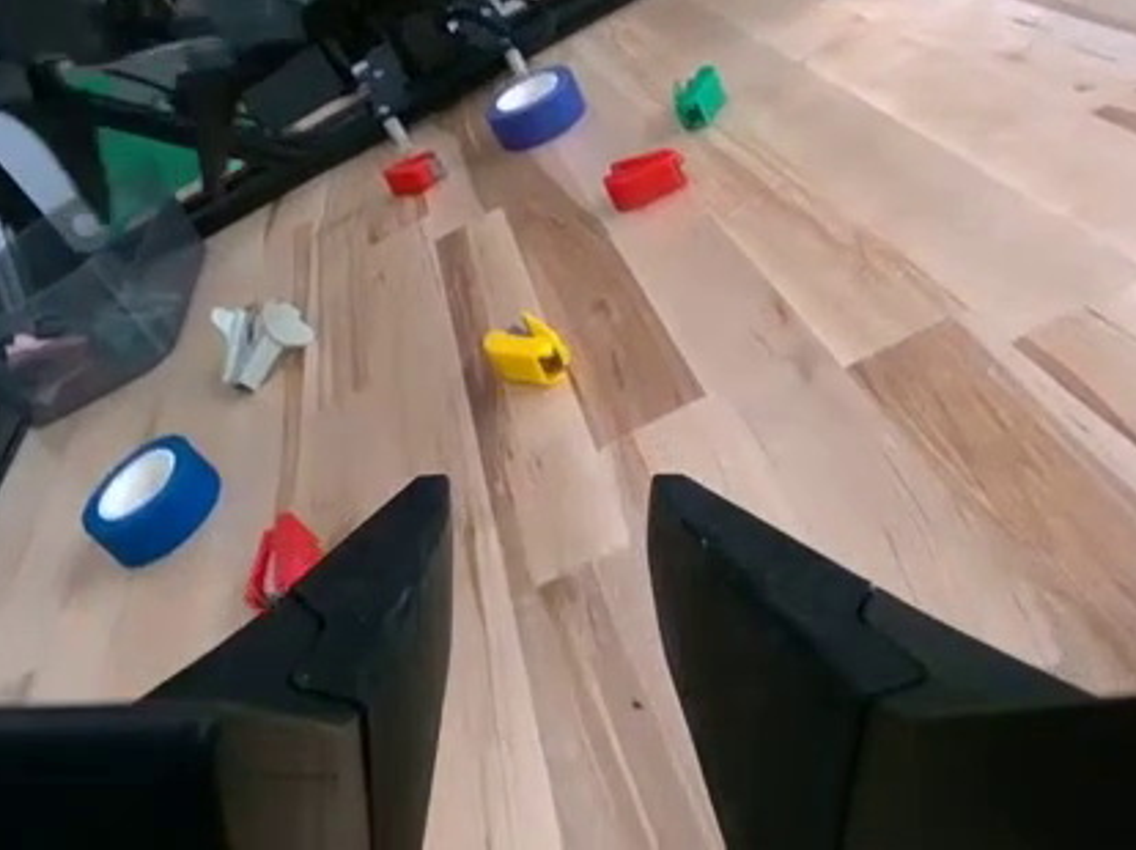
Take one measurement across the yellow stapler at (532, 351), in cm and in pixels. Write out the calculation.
Real size ≈ 3.0 cm
Edges: (497, 369), (558, 339)
Apparent size = √((558 - 497)² + (369 - 339)²) = 68 px
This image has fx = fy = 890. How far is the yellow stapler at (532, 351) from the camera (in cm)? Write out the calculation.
Distance = focal length · real size / apparent size = 890 · 3.0 / 68 = 39.3 cm
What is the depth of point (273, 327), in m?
0.496
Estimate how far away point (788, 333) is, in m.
0.322
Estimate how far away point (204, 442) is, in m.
0.476
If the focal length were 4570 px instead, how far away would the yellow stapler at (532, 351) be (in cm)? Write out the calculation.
Distance = focal length · real size / apparent size = 4570 · 3.0 / 68 = 201.6 cm
